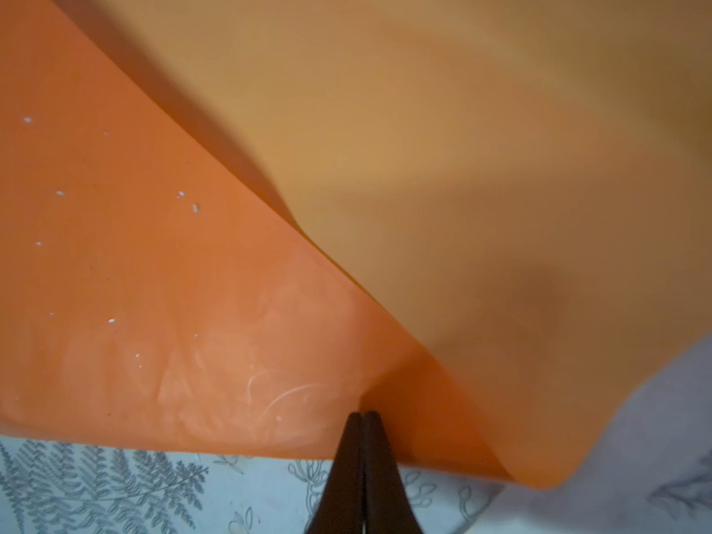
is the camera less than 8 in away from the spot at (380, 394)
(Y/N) Y.
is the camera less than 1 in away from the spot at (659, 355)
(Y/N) N.
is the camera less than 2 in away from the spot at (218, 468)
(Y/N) N.
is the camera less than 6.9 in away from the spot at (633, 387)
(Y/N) Y.
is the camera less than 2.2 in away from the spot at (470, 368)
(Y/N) N.
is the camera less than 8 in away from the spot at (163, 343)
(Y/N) Y.
